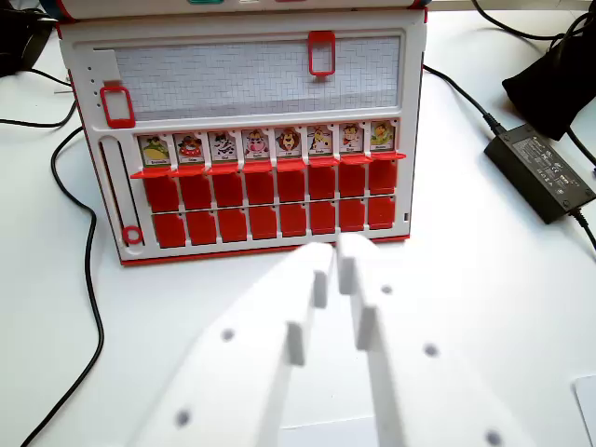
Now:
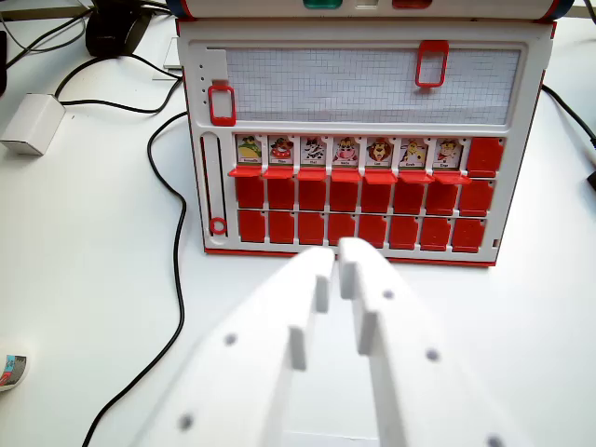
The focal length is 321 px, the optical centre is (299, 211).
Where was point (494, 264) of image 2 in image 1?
[407, 236]
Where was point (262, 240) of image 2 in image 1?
[183, 244]
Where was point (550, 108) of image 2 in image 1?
[445, 90]
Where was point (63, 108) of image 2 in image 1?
out of view
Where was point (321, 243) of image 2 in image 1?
[245, 239]
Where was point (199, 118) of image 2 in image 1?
[95, 122]
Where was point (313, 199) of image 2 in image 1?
[229, 194]
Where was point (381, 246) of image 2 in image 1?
[304, 233]
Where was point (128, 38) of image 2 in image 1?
[26, 53]
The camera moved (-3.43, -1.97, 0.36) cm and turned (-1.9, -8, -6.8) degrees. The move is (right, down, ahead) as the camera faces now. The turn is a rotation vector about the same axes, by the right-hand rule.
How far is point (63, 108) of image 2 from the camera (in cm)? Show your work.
In image 1: out of view, so can't triangulate
Estimated depth: about 44.5 cm
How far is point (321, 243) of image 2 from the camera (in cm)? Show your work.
In image 1: (245, 239)
Lens distortion: small
Corrected for the turn = (245, 239) rotated by (1.9, 8, 6.8) degrees = (288, 224)
Shift in x = 288 - 321 = -33 px
Pixels from centre = 288 - 299 = -11 px
Depth = (focal length * move right - pixels from centre * move ahead) / shift = (321 * (-3.43) - (-11) * 0.36) / (-33) = (-1101.03 - (-3.96)) / (-33) = -1097.07 / (-33) = 33.2 cm
